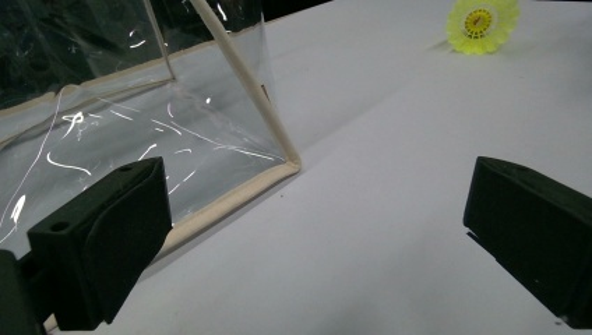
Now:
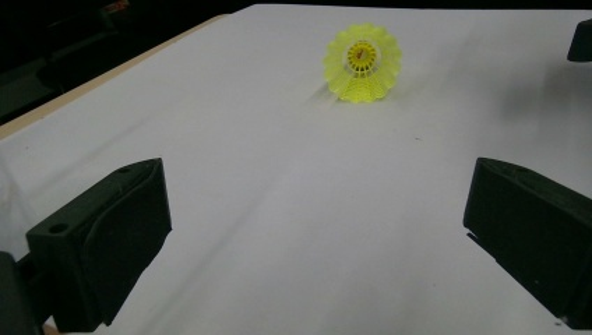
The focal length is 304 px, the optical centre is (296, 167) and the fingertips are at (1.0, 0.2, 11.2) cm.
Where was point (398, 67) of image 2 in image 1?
[514, 26]
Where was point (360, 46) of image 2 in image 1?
[479, 13]
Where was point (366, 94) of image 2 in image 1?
[478, 48]
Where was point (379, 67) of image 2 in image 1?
[493, 31]
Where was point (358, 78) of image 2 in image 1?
[471, 39]
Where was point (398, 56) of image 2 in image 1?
[515, 16]
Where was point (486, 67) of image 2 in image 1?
out of view
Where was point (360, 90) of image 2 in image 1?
[473, 45]
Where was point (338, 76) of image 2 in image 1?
[456, 33]
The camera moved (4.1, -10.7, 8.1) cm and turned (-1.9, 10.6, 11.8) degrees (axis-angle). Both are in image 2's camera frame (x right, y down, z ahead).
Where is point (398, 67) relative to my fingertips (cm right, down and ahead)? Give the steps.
Same point in image 1: (514, 26)
Lens distortion: small
Without the rotation = (514, 26) rotated by (1.9, -10.6, -11.8) degrees = (411, -5)
Parallax in y = -5 - 67 = -72 px
Pixels from centre = -5 - 167 = -172 px
Depth = (focal length × move down - pixels from centre × move ahead) / parallax = (304 × (-10.7) - (-172) × 8.1) / (-72) = (-3252.8 - (-1393.2)) / (-72) = -1859.6 / (-72) = 25.8 cm
Right of the camera = (x - centre x) × depth / focal length = (398 - 296) × 25.8 / 304 = 8.7 cm
Down from the camera = (y - centre y) × depth / focal length = (67 - 167) × 25.8 / 304 = -8.5 cm
From the fingertips = (right, down, depth) - fingertips = (8.7, -8.5, 25.8) - (1.0, 0.2, 11.2) = (7.7, -8.7, 14.6) cm
Would closing now pinch that exact spot? no
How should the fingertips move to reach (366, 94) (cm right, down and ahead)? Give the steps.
Same point in image 1: (478, 48)
Lens distortion: small
Without the rotation = (478, 48) rotated by (1.9, -10.6, -11.8) degrees = (385, 19)
Parallax in y = 19 - 94 = -75 px
Pixels from centre = 19 - 167 = -148 px
Depth = (focal length × move down - pixels from centre × move ahead) / parallax = (304 × (-10.7) - (-148) × 8.1) / (-75) = (-3252.8 - (-1198.8)) / (-75) = -2054 / (-75) = 27.4 cm
Right of the camera = (x - centre x) × depth / focal length = (366 - 296) × 27.4 / 304 = 6.3 cm
Down from the camera = (y - centre y) × depth / focal length = (94 - 167) × 27.4 / 304 = -6.6 cm
From the fingertips = (right, down, depth) - fingertips = (6.3, -6.6, 27.4) - (1.0, 0.2, 11.2) = (5.3, -6.8, 16.2) cm
Would closing now pinch that exact spot? no
